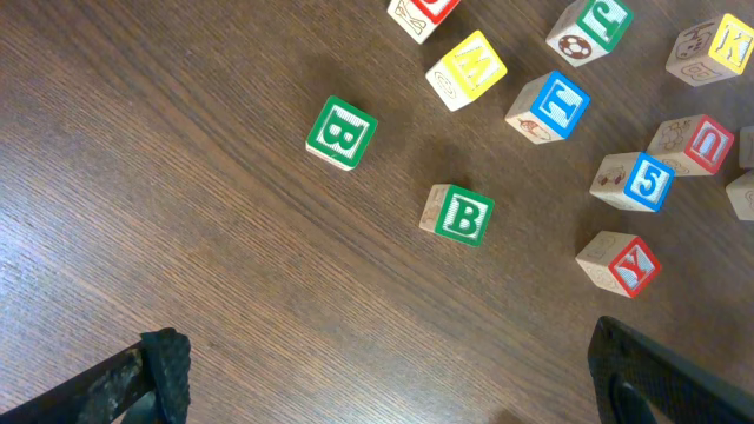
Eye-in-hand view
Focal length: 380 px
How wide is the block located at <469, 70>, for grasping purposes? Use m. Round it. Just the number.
0.03

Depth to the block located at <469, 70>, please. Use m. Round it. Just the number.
0.22

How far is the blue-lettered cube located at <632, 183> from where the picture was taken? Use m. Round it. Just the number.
0.24

